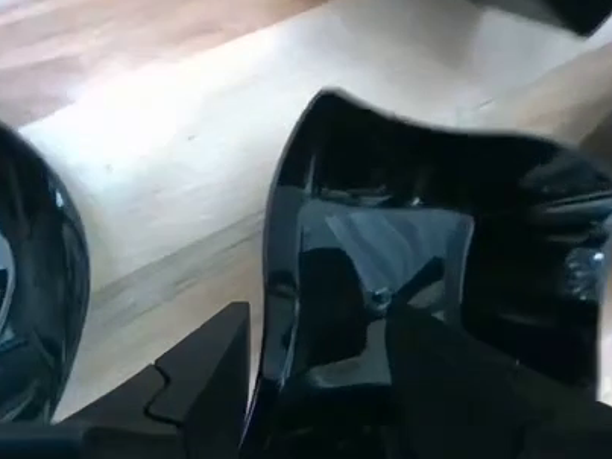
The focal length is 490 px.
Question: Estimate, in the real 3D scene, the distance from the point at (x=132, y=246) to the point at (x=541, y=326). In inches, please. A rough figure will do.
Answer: ~4in

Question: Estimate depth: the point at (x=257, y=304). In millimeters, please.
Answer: ~134mm

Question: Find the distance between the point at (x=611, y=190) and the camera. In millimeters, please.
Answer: ~117mm

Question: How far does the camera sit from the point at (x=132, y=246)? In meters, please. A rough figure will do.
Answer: ~0.12m

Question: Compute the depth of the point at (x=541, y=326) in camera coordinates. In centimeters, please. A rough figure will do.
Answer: ~12cm

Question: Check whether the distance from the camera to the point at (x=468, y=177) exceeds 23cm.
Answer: no

